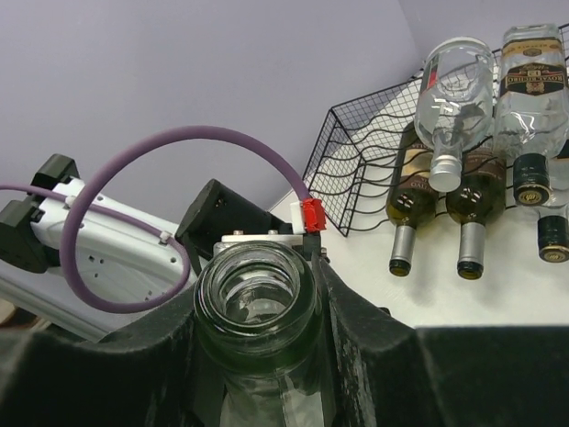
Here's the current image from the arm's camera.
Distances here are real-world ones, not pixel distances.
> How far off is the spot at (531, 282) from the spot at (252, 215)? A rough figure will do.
About 36 cm.
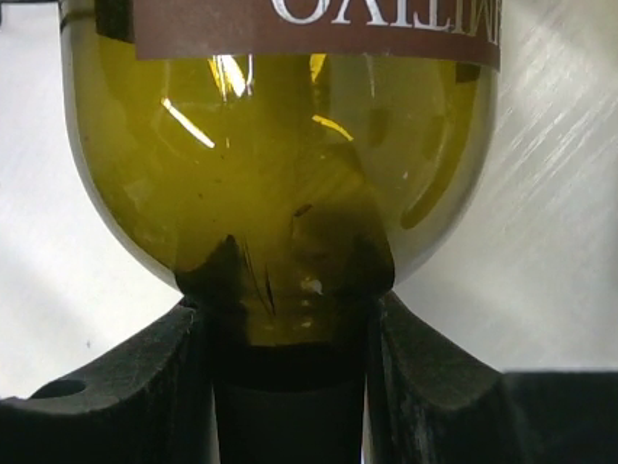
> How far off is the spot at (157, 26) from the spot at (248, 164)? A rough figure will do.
About 2 cm.
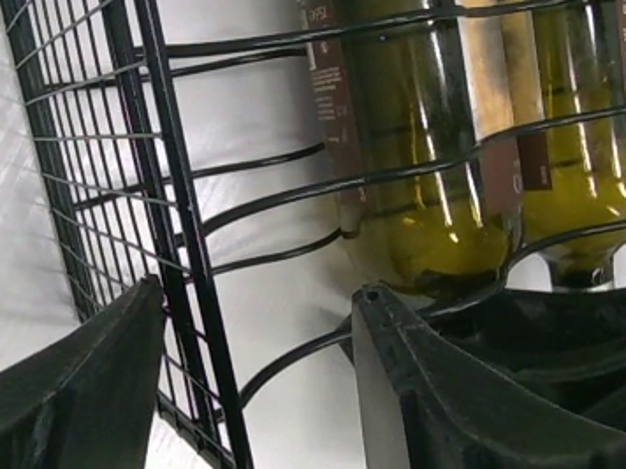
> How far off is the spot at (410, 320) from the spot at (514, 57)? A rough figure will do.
About 20 cm.
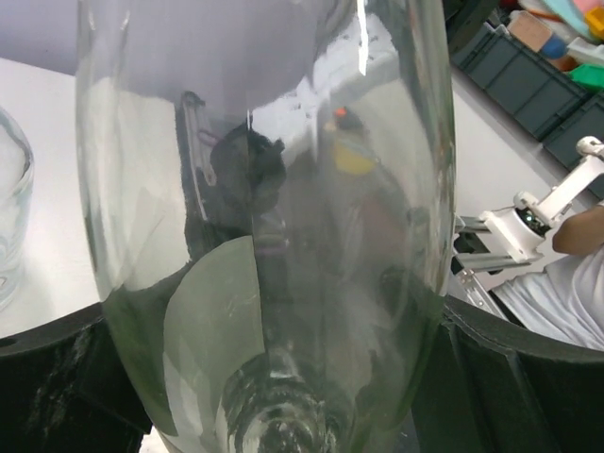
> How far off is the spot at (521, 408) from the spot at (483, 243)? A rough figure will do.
About 73 cm.
